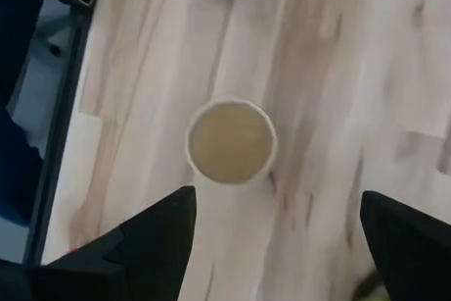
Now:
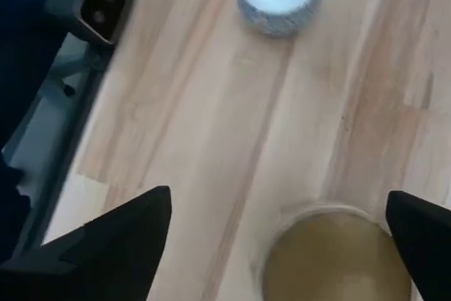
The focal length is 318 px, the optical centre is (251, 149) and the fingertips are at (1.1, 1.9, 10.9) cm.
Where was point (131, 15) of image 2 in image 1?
out of view
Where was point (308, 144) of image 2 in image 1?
[249, 74]
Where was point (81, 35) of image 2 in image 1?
[66, 1]
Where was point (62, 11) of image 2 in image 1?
out of view
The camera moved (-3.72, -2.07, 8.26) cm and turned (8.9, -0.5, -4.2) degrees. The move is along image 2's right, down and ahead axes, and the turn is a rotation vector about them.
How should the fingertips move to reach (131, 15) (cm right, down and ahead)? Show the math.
In image 1: out of view, so can't triangulate
Depth by eye ≈ 26.4 cm
Right of the camera ≈ -10.1 cm
Down from the camera ≈ -11.2 cm
From the fingertips = (right, down, depth) − fingertips = (-10.1, -11.2, 26.4) − (1.1, 1.9, 10.9) = (-11.2, -13.1, 15.5) cm
Between the fingers? no
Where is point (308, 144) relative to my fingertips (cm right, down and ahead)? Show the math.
In image 1: (249, 74)
Lens distortion: small
Without the rotation = (249, 74) rotated by (-8.9, 0.5, 4.2) degrees = (255, 125)
Parallax in x = 255 − 308 = -53 px
Pixels from centre = 255 − 251 = 4 px
Depth = (focal length × move right − pixels from centre × move ahead) ÷ parallax = (318 × (-3.72) − 4 × 8.26) ÷ (-53) = (-1182.96 − 33.04) ÷ (-53) = -1216 ÷ (-53) = 22.9 cm
Right of the camera = (x − centre x) × depth ÷ focal length = (308 − 251) × 22.9 ÷ 318 = 4.1 cm
Down from the camera = (y − centre y) × depth ÷ focal length = (144 − 149) × 22.9 ÷ 318 = -0.4 cm
From the fingertips = (right, down, depth) − fingertips = (4.1, -0.4, 22.9) − (1.1, 1.9, 10.9) = (3.0, -2.3, 12.0) cm
Between the fingers? no
